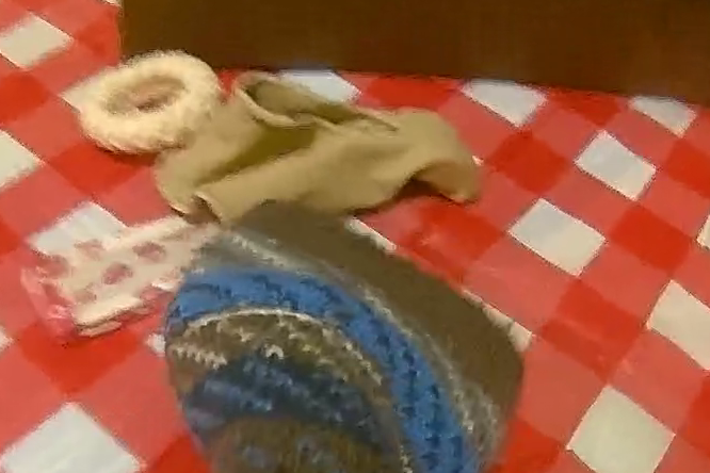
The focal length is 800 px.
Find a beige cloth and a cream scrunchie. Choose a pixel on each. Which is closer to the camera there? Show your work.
Beige cloth: pixel (323, 158), depth ≈ 24.5 cm
Cream scrunchie: pixel (152, 99), depth ≈ 27.0 cm
Compare the depths: 24.5 < 27.0
Closer to the camera: beige cloth
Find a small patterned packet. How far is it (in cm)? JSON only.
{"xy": [115, 280], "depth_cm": 22.5}
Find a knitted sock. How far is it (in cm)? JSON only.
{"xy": [344, 371], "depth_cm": 15.4}
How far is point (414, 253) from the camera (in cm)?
24.9
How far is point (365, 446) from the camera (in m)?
0.142
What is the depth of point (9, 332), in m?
0.213
